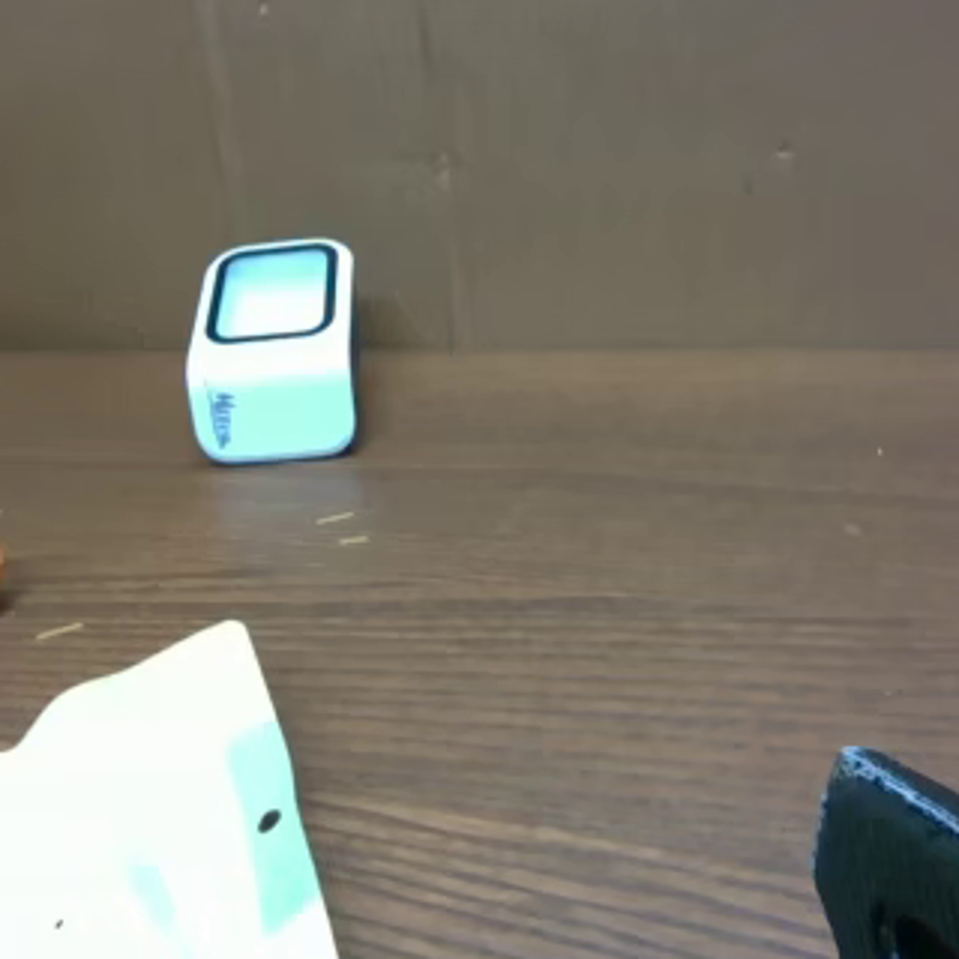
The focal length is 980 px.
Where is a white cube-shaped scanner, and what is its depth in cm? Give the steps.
Position in the image: (274, 361)
Opposite edges: (189, 353), (351, 350)
Apparent size = sqrt((351 - 189)**2 + (353 - 350)**2) = 162 px
Physical size ~ 8.9 cm
Distance from the camera = focal length * physical size / apparent size = 980 * 8.9 / 162 = 53.8 cm
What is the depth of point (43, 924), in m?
0.272
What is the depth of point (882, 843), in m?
0.083
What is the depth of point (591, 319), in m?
0.615
